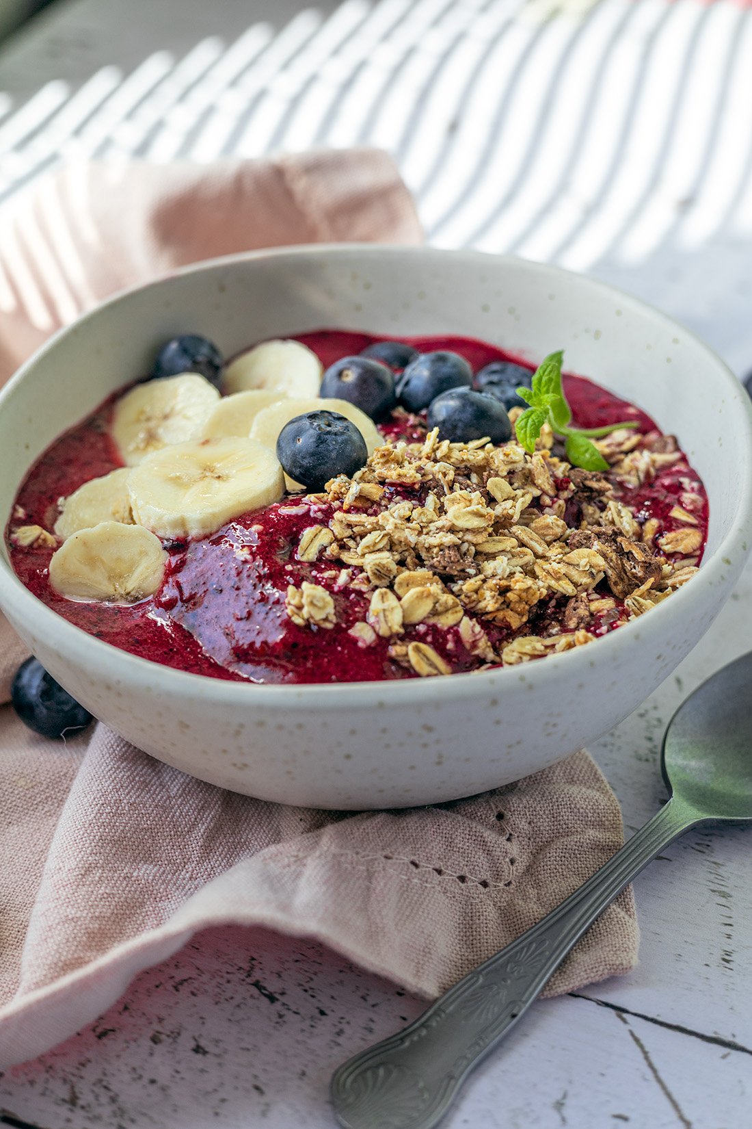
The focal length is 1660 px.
The mint leaf at <552, 390> sits 357 mm from the camera.
The banana slice at <203, 486> sits 334 mm from the camera.
The blueberry at <320, 448> sits 326 mm from the camera.
